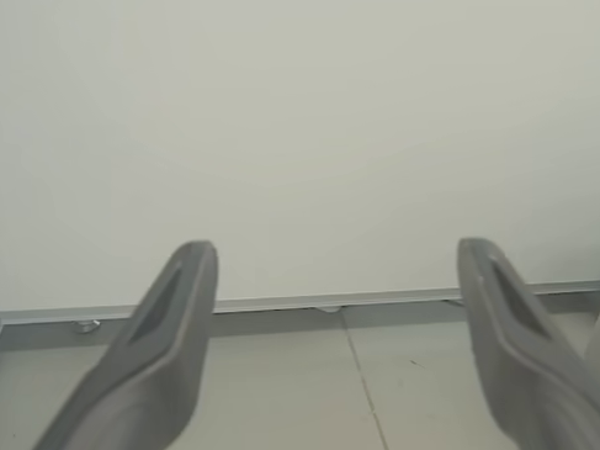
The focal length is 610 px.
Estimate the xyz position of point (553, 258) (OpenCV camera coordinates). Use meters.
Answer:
(0.395, 0.053, 0.927)

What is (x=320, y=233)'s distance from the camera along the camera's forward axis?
32.10 inches

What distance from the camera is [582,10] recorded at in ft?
2.344

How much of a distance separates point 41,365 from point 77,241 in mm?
185

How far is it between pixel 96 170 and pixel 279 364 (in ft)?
1.145

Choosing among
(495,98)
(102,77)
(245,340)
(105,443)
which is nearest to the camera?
(105,443)

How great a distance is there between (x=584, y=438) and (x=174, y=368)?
5.1 centimetres

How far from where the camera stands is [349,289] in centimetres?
87.6

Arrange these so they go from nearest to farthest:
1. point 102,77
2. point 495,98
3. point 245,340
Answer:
point 102,77, point 495,98, point 245,340

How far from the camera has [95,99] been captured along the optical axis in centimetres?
66.3

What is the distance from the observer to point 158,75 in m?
0.661

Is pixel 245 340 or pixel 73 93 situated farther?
pixel 245 340

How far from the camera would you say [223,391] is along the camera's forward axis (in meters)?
0.796

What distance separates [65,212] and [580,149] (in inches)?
26.89

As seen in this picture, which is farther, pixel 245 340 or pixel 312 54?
pixel 245 340

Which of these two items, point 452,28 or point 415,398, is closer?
point 452,28

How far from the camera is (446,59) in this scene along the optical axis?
28.18 inches

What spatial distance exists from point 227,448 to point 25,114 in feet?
1.415

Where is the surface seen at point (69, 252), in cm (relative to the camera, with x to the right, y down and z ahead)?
(-27.7, 3.2, 75.9)

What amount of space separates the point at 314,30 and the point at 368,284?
1.244 feet

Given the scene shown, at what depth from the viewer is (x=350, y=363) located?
0.854 m

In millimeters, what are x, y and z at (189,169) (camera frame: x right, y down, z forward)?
(-130, -66, 730)

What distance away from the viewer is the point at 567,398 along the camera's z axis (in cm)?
7.0
